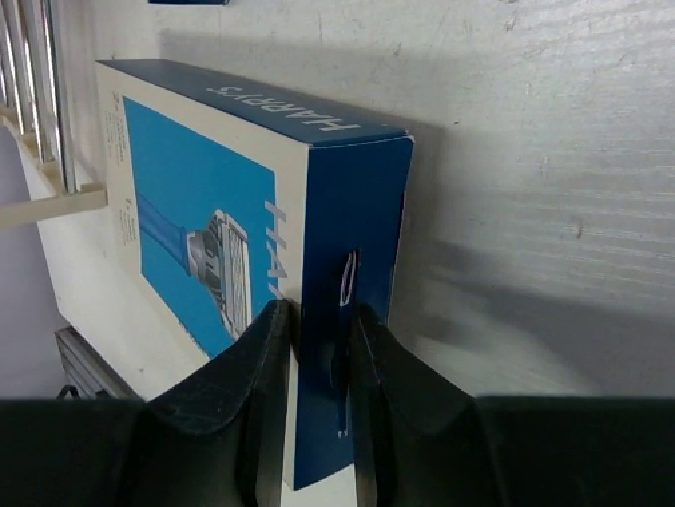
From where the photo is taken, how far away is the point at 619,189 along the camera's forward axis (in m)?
0.116

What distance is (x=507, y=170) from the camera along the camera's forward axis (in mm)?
135

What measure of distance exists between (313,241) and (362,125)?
37 mm

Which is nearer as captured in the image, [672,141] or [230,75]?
[672,141]

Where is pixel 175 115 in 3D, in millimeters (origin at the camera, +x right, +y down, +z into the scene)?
(-57, -49, 184)

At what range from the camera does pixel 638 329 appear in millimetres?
121

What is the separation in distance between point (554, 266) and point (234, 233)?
0.307 feet

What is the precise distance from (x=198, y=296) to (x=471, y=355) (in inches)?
4.18

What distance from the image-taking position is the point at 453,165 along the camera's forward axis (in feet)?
0.485

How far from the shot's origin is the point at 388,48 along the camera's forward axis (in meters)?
0.154

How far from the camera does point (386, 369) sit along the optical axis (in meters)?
0.092

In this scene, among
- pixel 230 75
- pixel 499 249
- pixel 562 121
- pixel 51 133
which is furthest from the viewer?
pixel 51 133

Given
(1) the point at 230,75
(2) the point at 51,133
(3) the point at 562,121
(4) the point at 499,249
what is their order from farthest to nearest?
(2) the point at 51,133
(1) the point at 230,75
(4) the point at 499,249
(3) the point at 562,121

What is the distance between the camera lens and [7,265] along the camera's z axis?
0.692 metres

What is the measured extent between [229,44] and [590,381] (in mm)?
183

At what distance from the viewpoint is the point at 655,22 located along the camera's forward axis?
102 millimetres

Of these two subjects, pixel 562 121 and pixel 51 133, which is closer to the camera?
pixel 562 121

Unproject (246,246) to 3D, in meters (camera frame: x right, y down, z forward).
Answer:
(-0.028, -0.002, 0.161)

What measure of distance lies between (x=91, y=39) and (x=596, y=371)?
0.357 metres

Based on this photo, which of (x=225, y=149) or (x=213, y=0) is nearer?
(x=225, y=149)

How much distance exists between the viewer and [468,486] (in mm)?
31

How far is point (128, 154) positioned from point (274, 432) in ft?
0.638

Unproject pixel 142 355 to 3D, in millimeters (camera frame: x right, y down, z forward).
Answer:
(-166, 86, 443)
